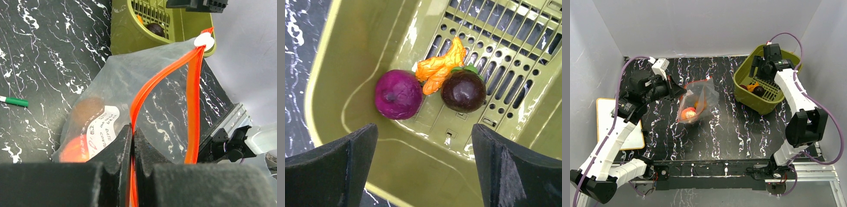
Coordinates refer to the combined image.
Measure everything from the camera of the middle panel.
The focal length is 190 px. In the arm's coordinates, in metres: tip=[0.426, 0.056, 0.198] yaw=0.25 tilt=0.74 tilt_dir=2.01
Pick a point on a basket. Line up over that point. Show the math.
Basket: pixel (350, 52)
Going straight down, the gripper lands at: (444, 100)
Offset right in the picture ≈ -0.094 m
Offset up in the picture ≈ 0.066 m
Picture right, in the arm's axes = (cos(yaw), sin(yaw)) = (cos(0.25), sin(0.25)) = (0.969, 0.247)
Picture up, in the arm's axes = (-sin(yaw), cos(yaw)) = (-0.247, 0.969)
Move = offset right · picture right + offset up · picture up = -0.094 · (0.969, 0.247) + 0.066 · (-0.247, 0.969) = (-0.107, 0.041) m
Goal = tip + move = (0.426, 0.056) + (-0.107, 0.041) = (0.319, 0.097) m
Distance to move = √((-0.107)² + 0.041²) = 0.115 m
Lined up before moving (within 0.02 m)? 0.115 ≥ 0.02, so no
